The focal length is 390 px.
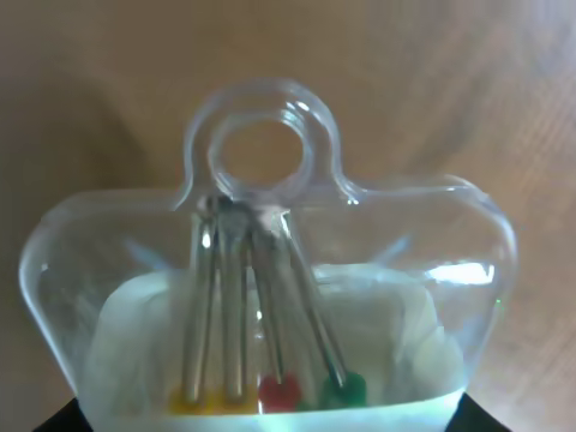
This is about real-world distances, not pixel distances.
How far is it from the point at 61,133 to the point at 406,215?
142mm

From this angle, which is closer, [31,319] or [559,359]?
[559,359]

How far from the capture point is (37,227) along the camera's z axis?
6.93 inches

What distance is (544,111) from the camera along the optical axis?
0.429 ft

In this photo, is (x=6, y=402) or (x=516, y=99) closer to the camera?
(x=516, y=99)

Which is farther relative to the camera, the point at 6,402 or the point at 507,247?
the point at 6,402

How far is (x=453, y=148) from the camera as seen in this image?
139mm

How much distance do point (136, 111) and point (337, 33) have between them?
81mm

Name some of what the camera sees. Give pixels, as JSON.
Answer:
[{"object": "packet", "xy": [369, 276]}]

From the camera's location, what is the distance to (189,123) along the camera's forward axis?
0.15 meters

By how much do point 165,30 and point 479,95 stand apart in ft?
0.36

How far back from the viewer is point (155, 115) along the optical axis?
148mm

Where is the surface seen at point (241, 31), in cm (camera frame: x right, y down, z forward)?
(-1.6, -6.4, 13.3)

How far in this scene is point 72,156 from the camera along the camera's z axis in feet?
0.53

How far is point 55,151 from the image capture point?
0.525 ft

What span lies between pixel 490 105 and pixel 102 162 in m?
0.15

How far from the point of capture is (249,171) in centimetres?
14.9

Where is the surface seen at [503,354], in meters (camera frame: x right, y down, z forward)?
(0.091, 0.059, 0.169)
